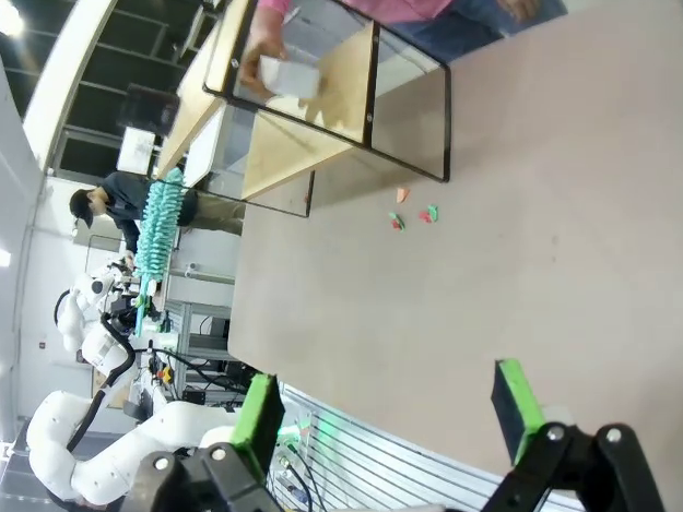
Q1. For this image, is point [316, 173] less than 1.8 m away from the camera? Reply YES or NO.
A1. YES

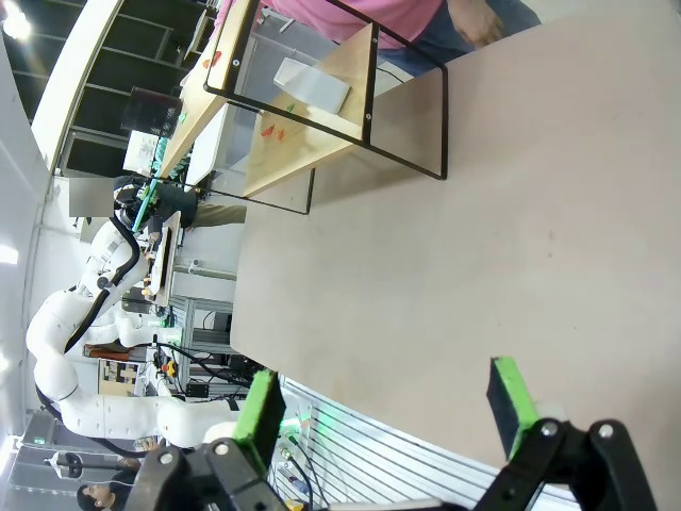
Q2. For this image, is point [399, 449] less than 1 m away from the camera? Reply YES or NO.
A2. YES

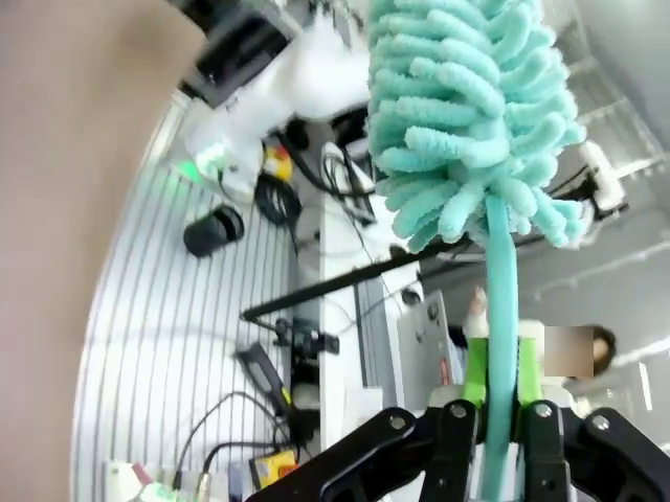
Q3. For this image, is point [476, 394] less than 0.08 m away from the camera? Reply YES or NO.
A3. NO

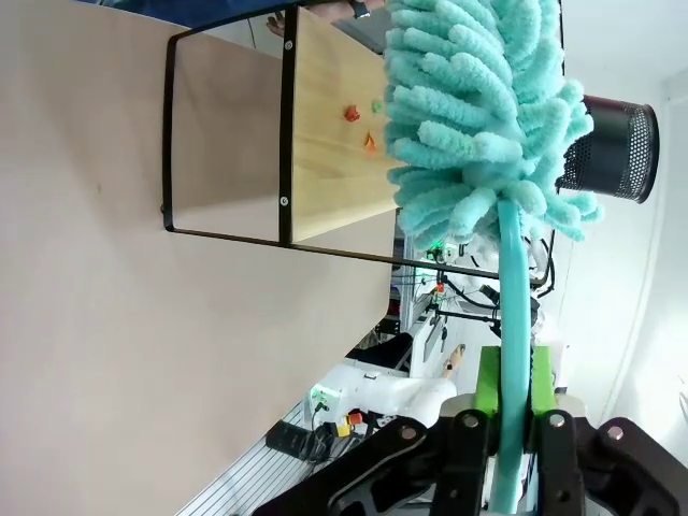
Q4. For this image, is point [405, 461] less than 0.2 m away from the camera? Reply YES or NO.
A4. YES

